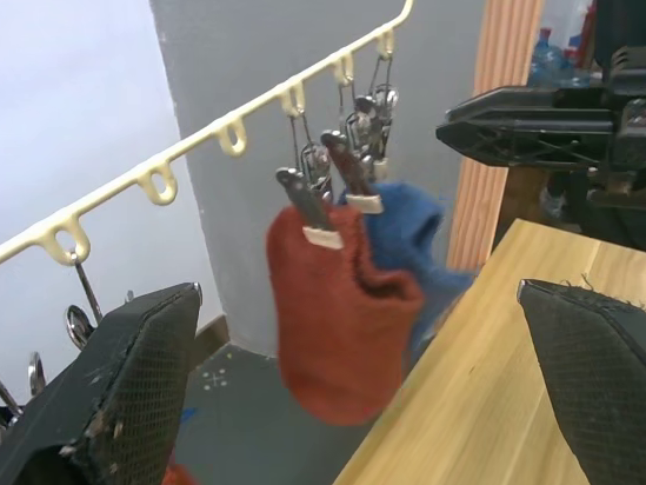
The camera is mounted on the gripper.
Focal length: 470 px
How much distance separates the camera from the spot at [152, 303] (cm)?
It's roughly 8.4 centimetres from the lens.

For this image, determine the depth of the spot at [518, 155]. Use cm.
20.6 centimetres from the camera.

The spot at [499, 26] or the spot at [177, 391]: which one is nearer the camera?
Closer: the spot at [177, 391]

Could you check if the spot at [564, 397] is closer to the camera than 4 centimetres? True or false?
False.

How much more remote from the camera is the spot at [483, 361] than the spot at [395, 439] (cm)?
The gap is 5.8 centimetres.

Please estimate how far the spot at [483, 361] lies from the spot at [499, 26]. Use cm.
It comes to 28.2 centimetres.

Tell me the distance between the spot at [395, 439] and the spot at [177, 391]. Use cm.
Looks like 28.5 centimetres.

